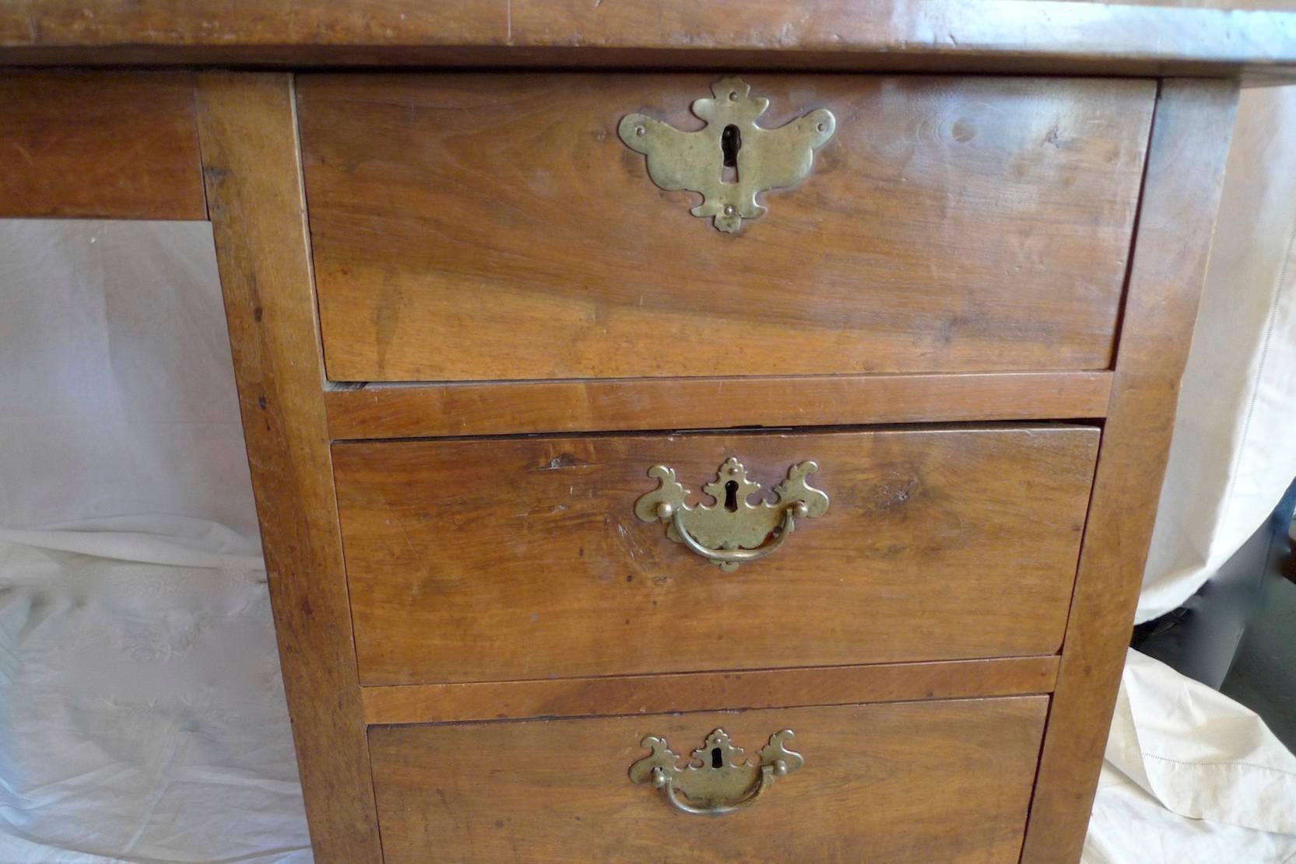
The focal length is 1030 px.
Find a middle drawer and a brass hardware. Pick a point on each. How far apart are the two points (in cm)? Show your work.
Middle drawer: at (670, 606), depth ~ 51.8 cm
Brass hardware: at (728, 153), depth ~ 45.4 cm
Gap across the image ~ 21.1 cm
Depth gap = 51.8 - 45.4 = 6.4 cm
Total distance = sqrt(gap across the image**2 + depth gap**2) = sqrt(21.1**2 + 6.4**2) = 22.0 cm
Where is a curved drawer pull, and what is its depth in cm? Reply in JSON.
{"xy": [731, 512], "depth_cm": 49.8}
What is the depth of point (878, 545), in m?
0.513
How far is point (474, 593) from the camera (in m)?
0.507
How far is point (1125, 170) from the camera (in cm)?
46.6
